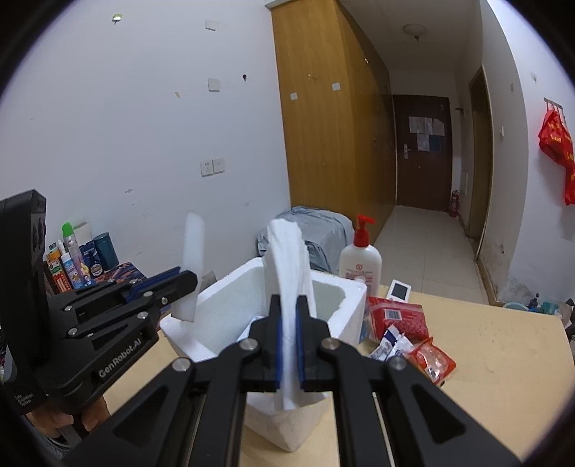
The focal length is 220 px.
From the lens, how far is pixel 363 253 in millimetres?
363

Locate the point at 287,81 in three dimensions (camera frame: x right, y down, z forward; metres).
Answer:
(-0.003, -1.318, 1.428)

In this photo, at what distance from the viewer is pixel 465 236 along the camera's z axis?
2.260 m

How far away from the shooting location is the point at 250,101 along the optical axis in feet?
4.210

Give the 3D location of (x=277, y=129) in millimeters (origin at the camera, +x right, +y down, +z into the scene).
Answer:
(-82, -915, 1578)

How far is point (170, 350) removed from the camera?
0.355 m

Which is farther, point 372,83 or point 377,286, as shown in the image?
point 372,83

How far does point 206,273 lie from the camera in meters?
1.265

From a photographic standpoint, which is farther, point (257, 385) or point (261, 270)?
point (261, 270)

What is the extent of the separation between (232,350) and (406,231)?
2944mm

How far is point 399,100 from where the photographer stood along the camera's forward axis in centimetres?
284.5

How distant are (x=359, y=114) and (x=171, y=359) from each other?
1.840m

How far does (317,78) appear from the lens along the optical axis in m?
1.298

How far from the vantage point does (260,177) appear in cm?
153.1

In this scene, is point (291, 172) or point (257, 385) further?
point (291, 172)

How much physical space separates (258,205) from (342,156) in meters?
0.710

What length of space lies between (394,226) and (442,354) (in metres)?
2.818
